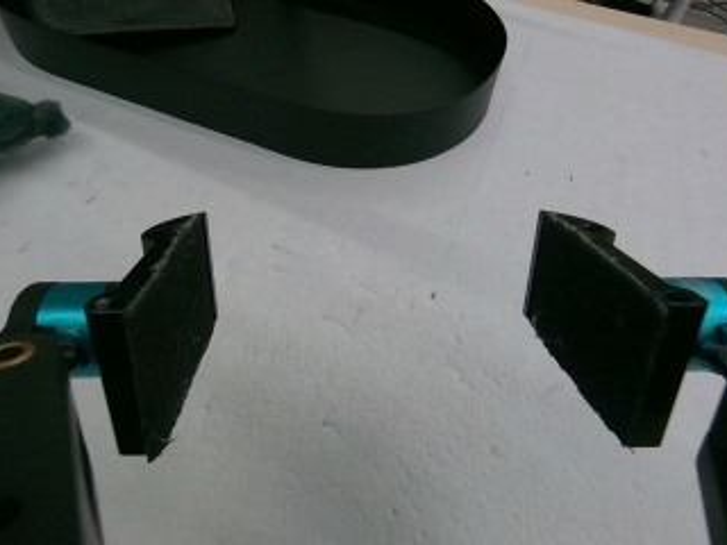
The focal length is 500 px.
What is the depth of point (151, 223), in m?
0.20
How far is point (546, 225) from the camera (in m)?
0.10
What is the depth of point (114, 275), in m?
0.19
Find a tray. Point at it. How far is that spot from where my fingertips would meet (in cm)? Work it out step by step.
Where the fingertips would meet: pixel (370, 300), depth ≈ 11.2 cm
Tray: pixel (346, 82), depth ≈ 27.1 cm
Ahead = object depth − fingertip depth = 27.1 − 11.2 = 15.9 cm
Right of the fingertips ≈ 0.0 cm
Down from the fingertips ≈ -11.0 cm
Straight-line distance = √(ahead² + right² + down²) = √(15.9² + 0.0² + (-11.0)²) = 19.3 cm
